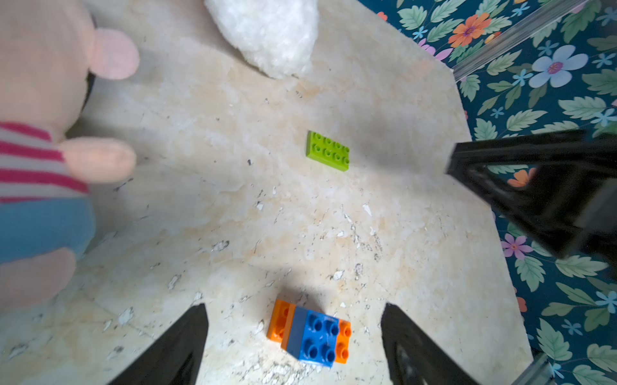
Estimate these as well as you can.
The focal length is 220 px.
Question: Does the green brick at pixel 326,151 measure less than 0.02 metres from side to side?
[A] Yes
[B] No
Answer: [B]

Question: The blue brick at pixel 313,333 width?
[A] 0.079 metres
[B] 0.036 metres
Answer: [B]

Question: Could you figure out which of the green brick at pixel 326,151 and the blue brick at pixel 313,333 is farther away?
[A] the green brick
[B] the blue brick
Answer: [A]

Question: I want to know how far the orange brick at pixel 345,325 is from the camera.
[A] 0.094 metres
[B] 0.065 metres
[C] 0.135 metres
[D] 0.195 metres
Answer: [D]

